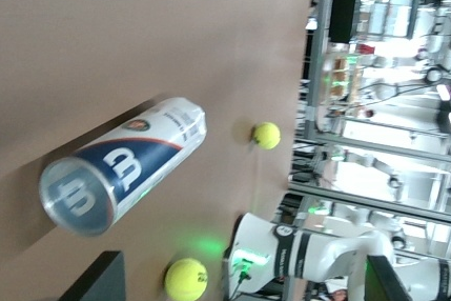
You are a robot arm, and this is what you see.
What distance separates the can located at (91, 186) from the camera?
0.352 metres
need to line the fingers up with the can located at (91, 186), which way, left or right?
Left
